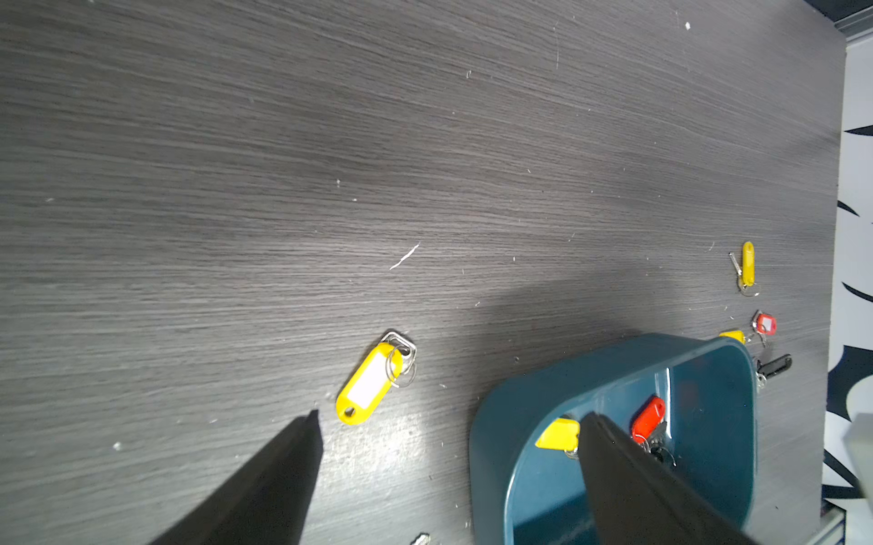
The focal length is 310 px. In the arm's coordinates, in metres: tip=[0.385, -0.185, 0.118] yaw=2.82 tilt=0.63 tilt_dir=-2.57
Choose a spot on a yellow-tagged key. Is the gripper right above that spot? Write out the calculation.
Yellow-tagged key: pixel (377, 375)
Spot straight below the gripper: (376, 355)
Offset right in the picture ≈ 0.001 m
Offset up in the picture ≈ -0.012 m
Picture right, in the arm's axes = (cos(yaw), sin(yaw)) = (cos(2.82), sin(2.82)) = (-0.949, 0.316)
Picture up, in the arm's axes = (-sin(yaw), cos(yaw)) = (-0.316, -0.949)
Move = offset right · picture right + offset up · picture up = 0.001 · (-0.949, 0.316) + (-0.012) · (-0.316, -0.949) = (0.003, 0.012) m
Goal = tip + move = (0.385, -0.185) + (0.003, 0.012) = (0.388, -0.173) m
Length of the move = √(0.003² + 0.012²) = 0.012 m
Lined up (within 0.02 m)? 0.012 < 0.02, so yes
